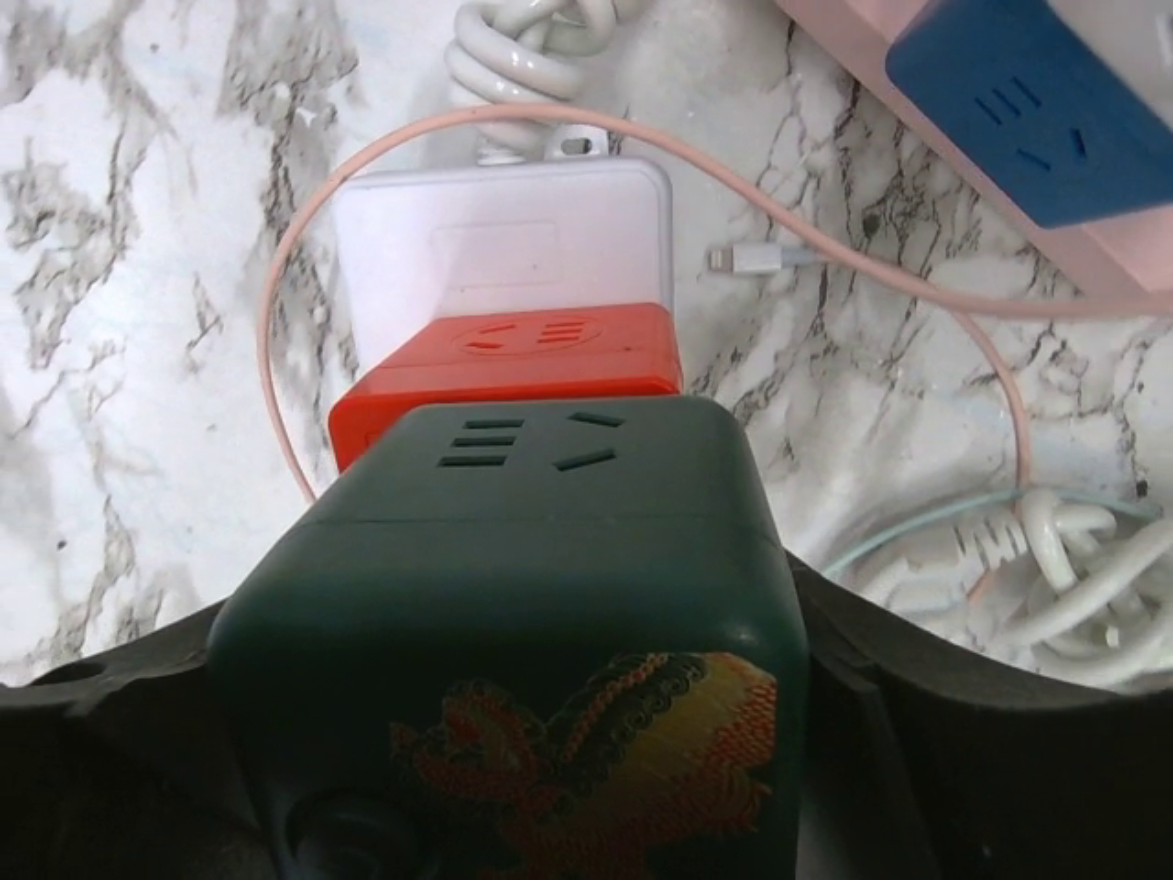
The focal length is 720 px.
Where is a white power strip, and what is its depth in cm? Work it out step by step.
Location: (563, 233)
Endpoints: (345, 277), (669, 216)
Apparent span = sqrt((669 - 345)^2 + (277 - 216)^2) = 330 px
Real span: about 7.4 cm
Depth = focal length * real span / apparent span = 720 * 7.4 / 330 = 16.1 cm
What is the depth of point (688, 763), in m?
0.065
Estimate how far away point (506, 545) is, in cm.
6.8
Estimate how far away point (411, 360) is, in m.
0.130
